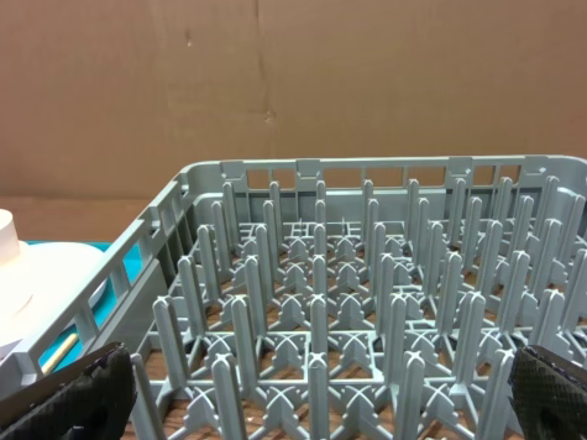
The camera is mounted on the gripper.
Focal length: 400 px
Q1. Tell me the distance from the viewpoint to point column 420, row 198. I need it in mm. Answer in a sentence.
A1. Its depth is about 484 mm.

Q2. Depth to point column 396, row 192, please. I need it in mm. Tell me briefly.
A2. Approximately 497 mm.

Q3. Tell me the distance from the viewpoint to point column 414, row 342. I need it in mm. Tell me briefly.
A3. Somewhere near 316 mm.

